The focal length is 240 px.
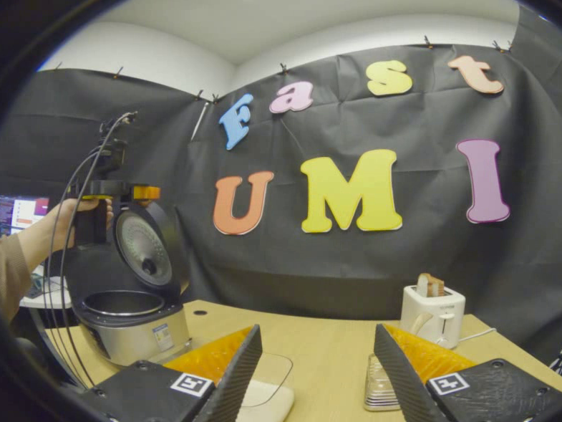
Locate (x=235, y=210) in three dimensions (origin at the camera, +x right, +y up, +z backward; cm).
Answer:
(-19.8, 0.8, -103.0)

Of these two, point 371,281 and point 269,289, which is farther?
point 269,289

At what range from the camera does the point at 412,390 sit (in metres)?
0.053

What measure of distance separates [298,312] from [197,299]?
23.21 inches

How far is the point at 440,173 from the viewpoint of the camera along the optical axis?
60.6 cm

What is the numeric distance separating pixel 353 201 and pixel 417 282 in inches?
14.26

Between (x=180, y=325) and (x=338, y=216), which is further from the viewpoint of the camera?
(x=338, y=216)

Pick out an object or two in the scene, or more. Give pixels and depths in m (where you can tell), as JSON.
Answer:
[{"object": "toaster", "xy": [432, 313]}, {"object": "worktop", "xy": [331, 355], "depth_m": 0.438}]

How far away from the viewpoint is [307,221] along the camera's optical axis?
2.736 ft

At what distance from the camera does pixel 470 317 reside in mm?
484

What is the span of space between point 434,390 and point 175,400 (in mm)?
90

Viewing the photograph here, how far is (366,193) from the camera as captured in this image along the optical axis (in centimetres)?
73.4

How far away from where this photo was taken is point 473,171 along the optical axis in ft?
1.764

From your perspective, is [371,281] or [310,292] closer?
[371,281]

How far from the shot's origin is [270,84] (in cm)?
116.5

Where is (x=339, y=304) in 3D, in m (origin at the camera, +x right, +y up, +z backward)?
(0.191, -0.347, -0.707)

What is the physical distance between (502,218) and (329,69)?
104.6 cm

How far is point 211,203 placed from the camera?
3.685 feet
